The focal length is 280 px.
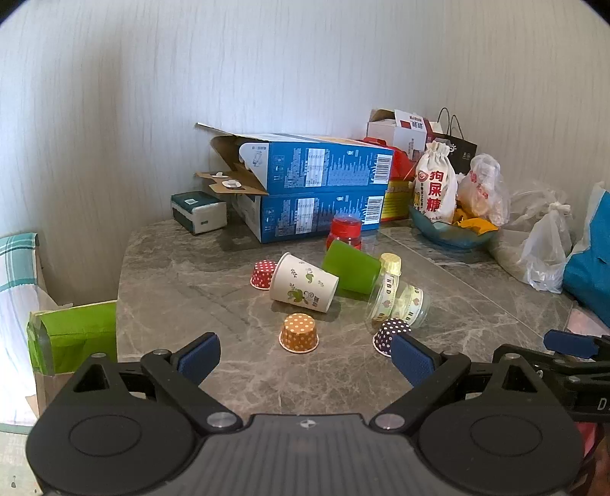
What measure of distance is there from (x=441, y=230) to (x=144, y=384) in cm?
63.4

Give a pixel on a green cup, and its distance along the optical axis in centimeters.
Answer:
(351, 268), 41.8 centimeters

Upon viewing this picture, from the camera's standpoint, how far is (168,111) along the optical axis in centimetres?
55.7

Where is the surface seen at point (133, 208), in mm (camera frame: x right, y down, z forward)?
(-439, -154, 623)

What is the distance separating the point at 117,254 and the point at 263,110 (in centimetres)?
55.3

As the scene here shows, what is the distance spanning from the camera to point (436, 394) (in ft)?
0.223

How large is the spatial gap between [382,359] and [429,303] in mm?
163

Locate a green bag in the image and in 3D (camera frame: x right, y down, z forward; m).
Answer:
[74, 336], at (-0.350, 0.102, 0.319)

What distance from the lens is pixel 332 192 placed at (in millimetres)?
587

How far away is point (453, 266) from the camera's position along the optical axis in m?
0.552

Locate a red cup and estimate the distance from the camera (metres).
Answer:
(345, 231), 0.523 metres

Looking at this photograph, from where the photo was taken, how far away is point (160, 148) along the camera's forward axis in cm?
59.1

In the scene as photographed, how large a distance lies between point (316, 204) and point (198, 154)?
342mm

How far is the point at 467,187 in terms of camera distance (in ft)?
1.975

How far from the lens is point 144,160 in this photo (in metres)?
0.584

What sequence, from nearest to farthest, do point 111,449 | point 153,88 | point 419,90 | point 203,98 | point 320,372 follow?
point 111,449 < point 320,372 < point 153,88 < point 203,98 < point 419,90

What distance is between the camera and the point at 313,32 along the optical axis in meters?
0.607

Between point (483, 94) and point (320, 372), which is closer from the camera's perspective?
point (320, 372)

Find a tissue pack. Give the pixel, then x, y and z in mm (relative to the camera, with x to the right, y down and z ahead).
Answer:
(198,212), at (-228, -122, 578)

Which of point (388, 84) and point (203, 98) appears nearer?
point (203, 98)

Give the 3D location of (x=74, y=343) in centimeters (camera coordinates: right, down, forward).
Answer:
(-34.6, 11.2, 31.4)
